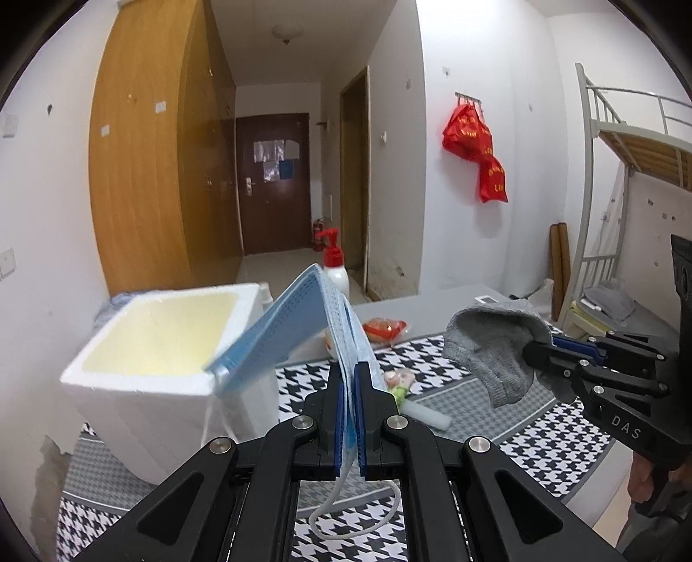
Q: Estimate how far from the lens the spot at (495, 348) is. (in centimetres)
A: 16 centimeters
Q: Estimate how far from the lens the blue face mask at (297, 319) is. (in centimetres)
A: 15 centimeters
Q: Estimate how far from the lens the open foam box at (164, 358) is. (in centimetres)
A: 28 centimeters
